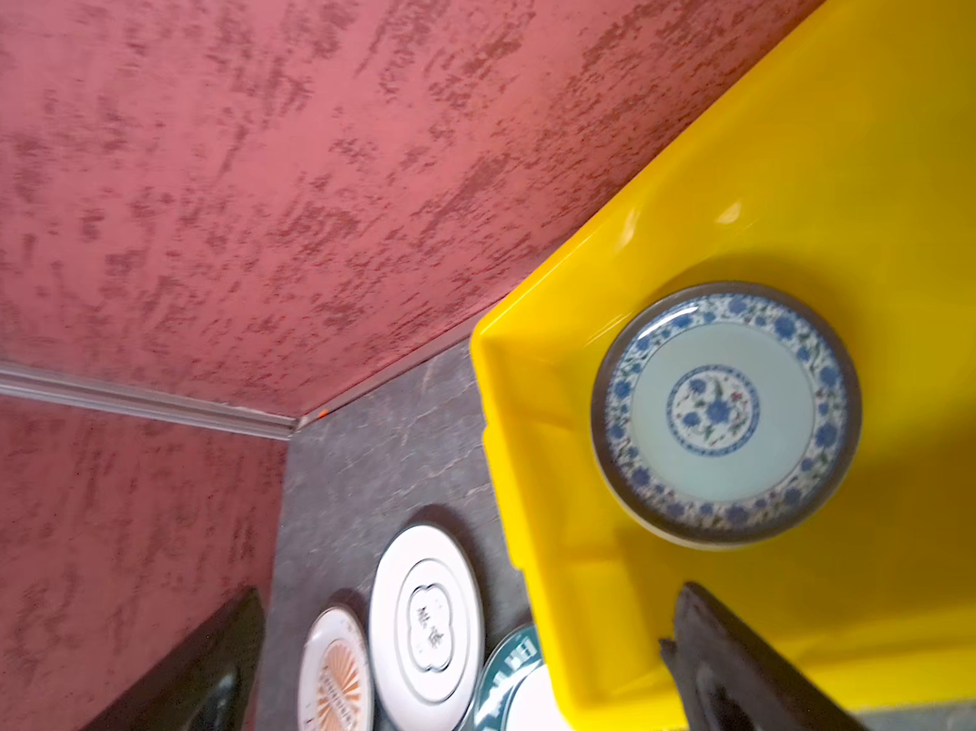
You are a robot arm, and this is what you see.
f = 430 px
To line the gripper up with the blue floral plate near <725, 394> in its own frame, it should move 16.4 centimetres to the right and 4.3 centimetres down.
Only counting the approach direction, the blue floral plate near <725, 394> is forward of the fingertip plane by 16.3 centimetres.
